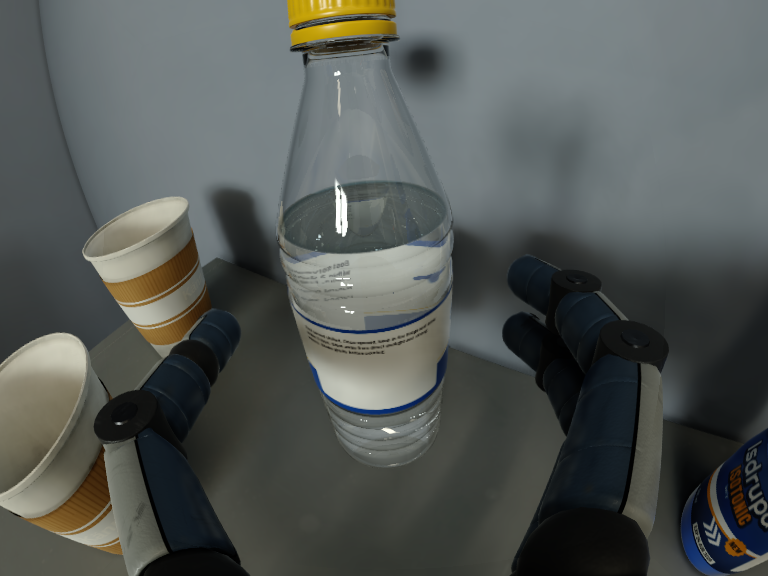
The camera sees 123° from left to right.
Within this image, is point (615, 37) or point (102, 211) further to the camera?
point (102, 211)

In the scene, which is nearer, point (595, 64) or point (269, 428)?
point (595, 64)

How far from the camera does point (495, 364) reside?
9.37 inches

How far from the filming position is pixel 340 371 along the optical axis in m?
0.13

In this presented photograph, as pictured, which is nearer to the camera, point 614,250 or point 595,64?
point 595,64

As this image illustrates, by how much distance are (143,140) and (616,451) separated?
1.675 ft

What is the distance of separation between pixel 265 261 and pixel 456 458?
25.0 cm

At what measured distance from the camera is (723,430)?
0.506 ft

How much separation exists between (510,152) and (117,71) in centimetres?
48.5

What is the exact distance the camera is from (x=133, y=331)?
290 millimetres

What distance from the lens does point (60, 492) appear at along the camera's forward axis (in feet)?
0.25

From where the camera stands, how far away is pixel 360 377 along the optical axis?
0.423ft

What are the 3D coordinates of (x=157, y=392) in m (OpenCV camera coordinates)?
(-0.060, 0.028, 0.079)

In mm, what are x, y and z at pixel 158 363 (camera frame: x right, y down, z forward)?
(-67, 23, 91)

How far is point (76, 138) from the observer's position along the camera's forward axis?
0.55 m

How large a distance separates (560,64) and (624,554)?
0.17m

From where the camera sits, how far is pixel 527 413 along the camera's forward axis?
0.20m

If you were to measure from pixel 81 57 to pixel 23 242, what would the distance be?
0.56 metres

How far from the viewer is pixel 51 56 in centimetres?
45.0

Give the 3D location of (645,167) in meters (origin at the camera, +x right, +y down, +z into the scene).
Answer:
(0.117, -0.054, 0.124)

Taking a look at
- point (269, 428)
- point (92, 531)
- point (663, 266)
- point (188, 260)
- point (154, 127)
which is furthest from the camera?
point (154, 127)

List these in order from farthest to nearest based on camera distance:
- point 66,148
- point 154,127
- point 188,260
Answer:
point 66,148, point 154,127, point 188,260

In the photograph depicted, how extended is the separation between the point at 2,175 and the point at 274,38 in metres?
0.94
